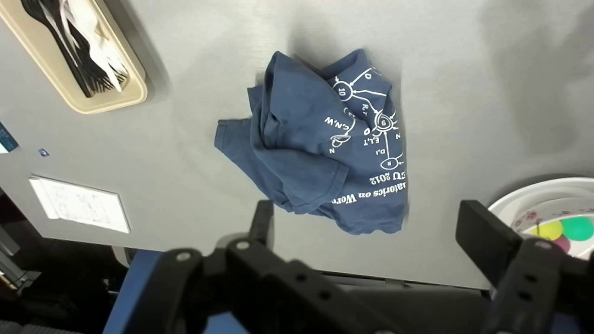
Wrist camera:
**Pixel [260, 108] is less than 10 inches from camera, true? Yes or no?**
No.

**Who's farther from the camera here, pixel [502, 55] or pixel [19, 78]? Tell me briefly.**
Probably pixel [19, 78].

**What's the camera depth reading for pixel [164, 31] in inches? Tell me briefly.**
About 18.8 inches.

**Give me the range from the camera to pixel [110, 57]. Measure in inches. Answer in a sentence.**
It's 19.4 inches away.

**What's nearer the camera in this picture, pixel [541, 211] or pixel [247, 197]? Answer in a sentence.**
Pixel [541, 211] is closest.

